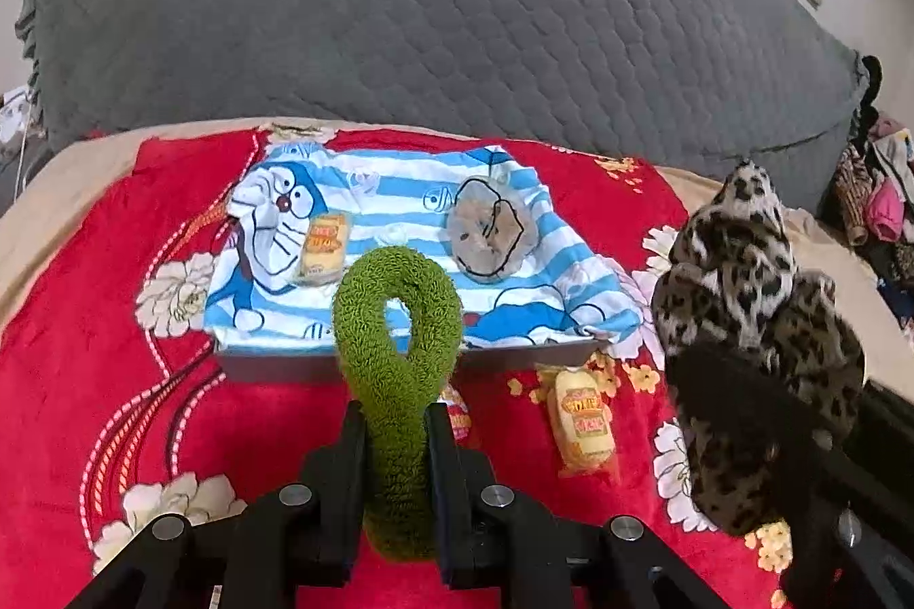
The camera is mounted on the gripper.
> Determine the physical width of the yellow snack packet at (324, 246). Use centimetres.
4.0 centimetres.
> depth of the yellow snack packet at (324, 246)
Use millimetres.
365 millimetres.
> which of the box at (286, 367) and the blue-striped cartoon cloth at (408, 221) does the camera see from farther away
The blue-striped cartoon cloth.
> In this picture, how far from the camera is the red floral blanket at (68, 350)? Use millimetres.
273 millimetres.
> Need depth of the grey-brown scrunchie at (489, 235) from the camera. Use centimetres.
38.5 centimetres.
